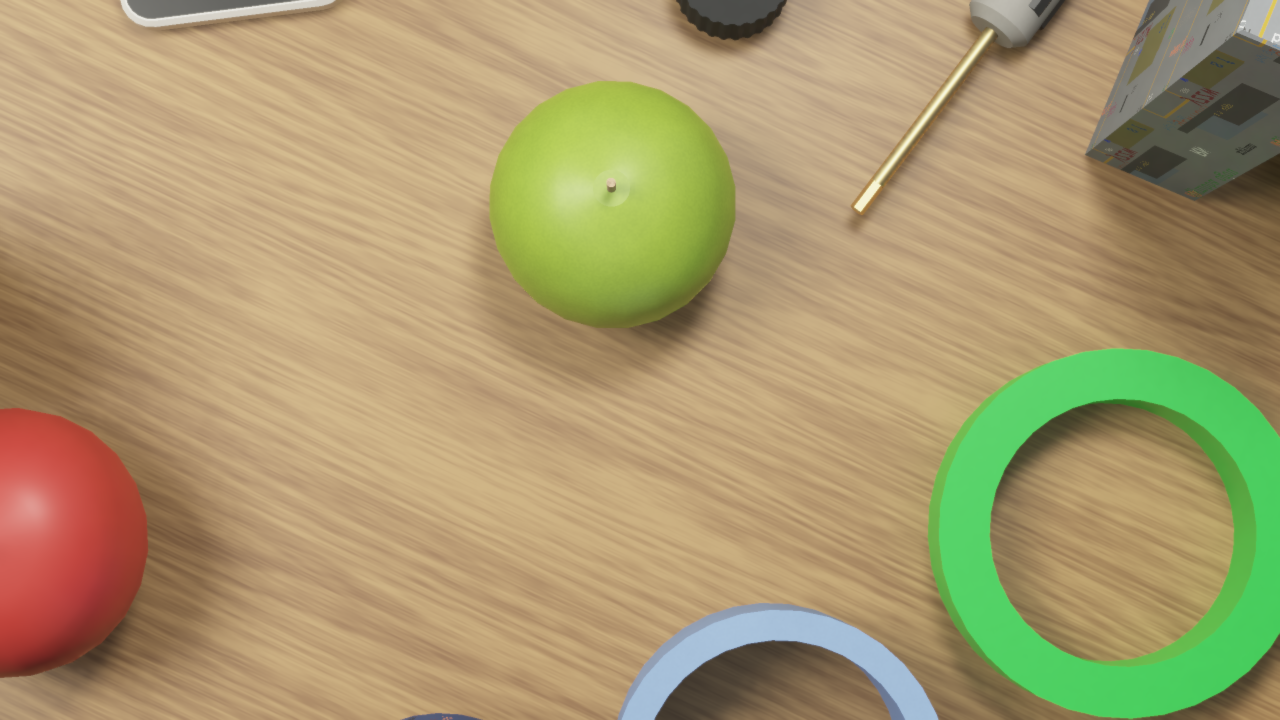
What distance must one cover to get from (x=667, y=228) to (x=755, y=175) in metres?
0.070

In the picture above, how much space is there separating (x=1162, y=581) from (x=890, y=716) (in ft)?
0.294

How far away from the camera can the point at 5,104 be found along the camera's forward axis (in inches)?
25.95

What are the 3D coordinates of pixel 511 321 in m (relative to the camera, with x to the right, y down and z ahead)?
(-0.038, -0.011, 0.655)

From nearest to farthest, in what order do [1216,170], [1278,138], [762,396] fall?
[1278,138]
[1216,170]
[762,396]

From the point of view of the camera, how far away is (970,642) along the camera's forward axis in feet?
2.101

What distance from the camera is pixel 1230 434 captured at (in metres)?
0.629

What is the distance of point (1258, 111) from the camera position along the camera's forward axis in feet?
1.778

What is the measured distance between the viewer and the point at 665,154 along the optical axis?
0.597 meters

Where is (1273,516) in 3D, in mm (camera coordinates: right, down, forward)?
(180, 44, 627)

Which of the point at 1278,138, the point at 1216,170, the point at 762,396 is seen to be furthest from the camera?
the point at 762,396

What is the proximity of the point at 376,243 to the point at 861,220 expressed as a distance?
0.145 metres

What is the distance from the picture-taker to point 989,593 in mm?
625

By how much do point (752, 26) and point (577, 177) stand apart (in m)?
0.087

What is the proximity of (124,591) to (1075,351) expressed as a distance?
0.283m

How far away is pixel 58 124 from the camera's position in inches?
25.93

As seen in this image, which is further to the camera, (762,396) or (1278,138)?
(762,396)

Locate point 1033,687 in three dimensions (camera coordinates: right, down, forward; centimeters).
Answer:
(11.1, 9.3, 62.3)

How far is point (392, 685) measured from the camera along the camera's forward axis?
64.7cm

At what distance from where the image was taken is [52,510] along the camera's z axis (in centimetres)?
58.7

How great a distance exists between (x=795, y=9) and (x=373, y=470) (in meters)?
0.187

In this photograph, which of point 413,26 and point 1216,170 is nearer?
point 1216,170

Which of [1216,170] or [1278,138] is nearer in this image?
[1278,138]
